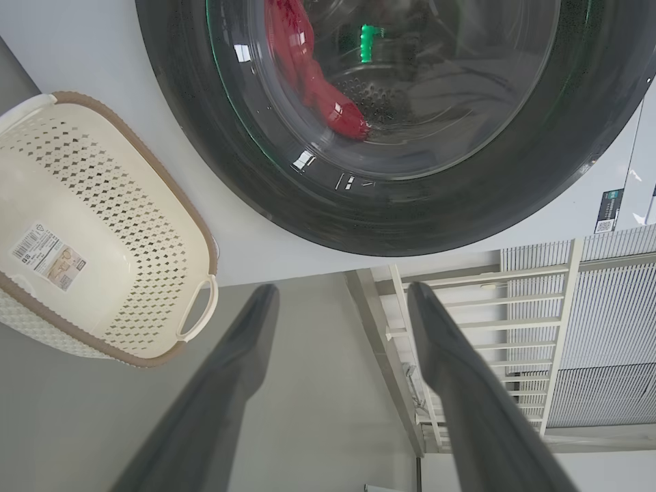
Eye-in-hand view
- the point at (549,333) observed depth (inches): 64.2
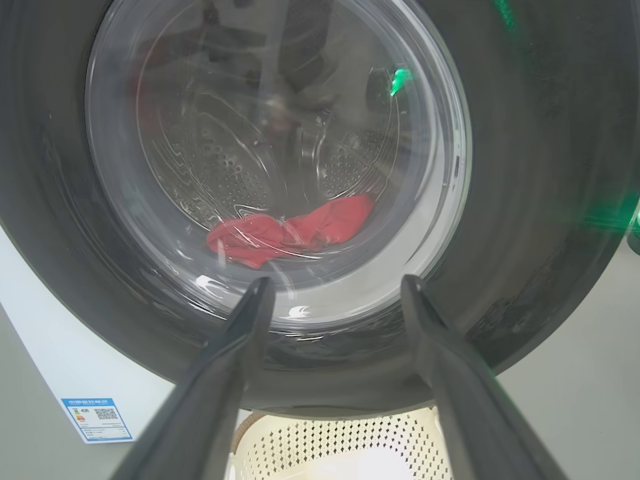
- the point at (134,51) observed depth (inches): 10.0
